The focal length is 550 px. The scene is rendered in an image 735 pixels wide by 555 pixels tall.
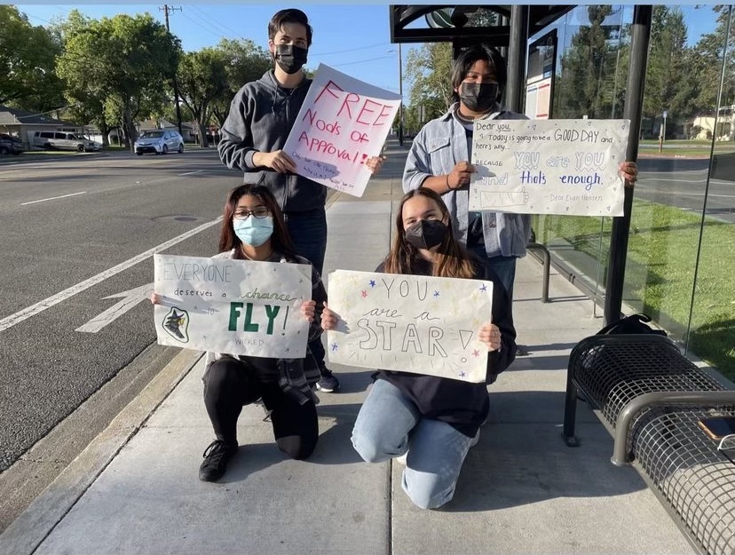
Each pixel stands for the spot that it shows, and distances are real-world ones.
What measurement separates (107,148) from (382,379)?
5954 centimetres

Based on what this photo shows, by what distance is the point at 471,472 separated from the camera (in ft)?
8.30

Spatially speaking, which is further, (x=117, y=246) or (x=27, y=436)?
(x=117, y=246)

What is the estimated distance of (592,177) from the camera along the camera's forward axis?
2.75 m

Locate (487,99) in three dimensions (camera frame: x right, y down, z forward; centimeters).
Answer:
(60, -89, 274)

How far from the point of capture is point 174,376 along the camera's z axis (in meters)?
3.65

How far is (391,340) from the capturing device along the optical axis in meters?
2.41

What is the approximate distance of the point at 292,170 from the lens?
110 inches

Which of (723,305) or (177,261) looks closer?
(177,261)

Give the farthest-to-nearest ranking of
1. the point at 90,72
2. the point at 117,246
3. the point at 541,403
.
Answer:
the point at 90,72
the point at 117,246
the point at 541,403

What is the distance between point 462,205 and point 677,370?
1.28 meters

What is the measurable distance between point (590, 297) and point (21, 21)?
5684cm

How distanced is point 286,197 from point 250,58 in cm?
6059

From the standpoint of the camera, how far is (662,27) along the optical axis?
3.94 metres

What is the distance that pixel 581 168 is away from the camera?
2756 millimetres

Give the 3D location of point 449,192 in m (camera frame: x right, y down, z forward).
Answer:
(0.43, -0.45, 2.88)

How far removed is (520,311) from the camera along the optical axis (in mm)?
4781

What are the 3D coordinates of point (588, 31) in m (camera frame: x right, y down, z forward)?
(2.03, -2.26, 5.04)

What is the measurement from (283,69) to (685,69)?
2.81m

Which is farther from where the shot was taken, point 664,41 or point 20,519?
point 664,41

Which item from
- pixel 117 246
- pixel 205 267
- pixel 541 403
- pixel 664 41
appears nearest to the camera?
pixel 205 267

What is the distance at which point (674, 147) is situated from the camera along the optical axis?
3898 millimetres

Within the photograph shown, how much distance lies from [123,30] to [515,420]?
47.7 meters
